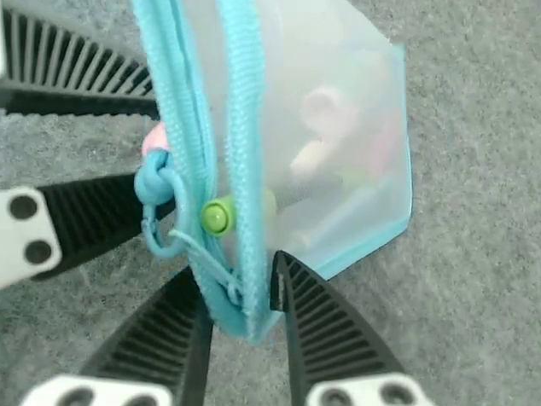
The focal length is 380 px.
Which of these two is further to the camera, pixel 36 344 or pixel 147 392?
pixel 36 344

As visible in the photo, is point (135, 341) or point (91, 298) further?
point (91, 298)

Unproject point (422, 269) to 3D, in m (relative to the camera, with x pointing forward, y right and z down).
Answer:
(0.261, 0.104, 0.045)

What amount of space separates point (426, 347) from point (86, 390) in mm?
231

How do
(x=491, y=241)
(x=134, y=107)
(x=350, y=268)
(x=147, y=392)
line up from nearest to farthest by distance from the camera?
(x=147, y=392) < (x=134, y=107) < (x=350, y=268) < (x=491, y=241)

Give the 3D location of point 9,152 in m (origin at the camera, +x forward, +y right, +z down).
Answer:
(0.221, -0.148, -0.029)

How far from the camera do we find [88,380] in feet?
0.245

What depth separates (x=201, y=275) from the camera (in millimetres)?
120

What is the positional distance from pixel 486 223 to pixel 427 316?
85mm

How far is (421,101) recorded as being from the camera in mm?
289

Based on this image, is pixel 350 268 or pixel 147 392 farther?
pixel 350 268

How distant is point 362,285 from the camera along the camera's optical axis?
0.249 m

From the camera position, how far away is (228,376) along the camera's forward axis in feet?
0.727

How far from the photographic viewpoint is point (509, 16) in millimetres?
325

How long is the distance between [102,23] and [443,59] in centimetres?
24.9

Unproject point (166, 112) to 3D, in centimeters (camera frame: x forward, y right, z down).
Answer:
(11.6, -3.1, -2.7)

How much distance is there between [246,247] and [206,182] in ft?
0.081

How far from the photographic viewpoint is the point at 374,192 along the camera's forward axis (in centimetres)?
24.5

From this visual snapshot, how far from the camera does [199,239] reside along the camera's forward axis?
0.121m

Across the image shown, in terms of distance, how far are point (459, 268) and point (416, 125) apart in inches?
4.21

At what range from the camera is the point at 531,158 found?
302 mm

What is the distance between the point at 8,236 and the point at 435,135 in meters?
0.272

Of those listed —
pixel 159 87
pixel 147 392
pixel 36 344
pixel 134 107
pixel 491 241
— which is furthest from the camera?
pixel 491 241
